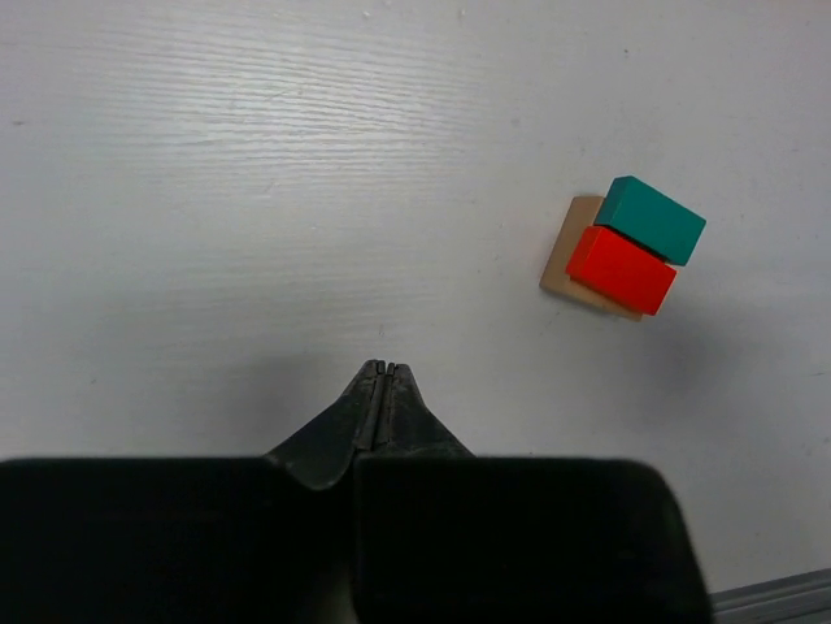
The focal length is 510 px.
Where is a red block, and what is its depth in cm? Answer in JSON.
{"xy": [607, 263], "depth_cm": 23.5}
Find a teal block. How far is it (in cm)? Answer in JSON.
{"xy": [636, 211], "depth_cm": 23.4}
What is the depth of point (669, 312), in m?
0.294
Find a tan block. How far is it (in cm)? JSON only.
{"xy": [555, 280], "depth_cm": 25.7}
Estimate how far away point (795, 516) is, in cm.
35.6
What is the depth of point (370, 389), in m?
0.119
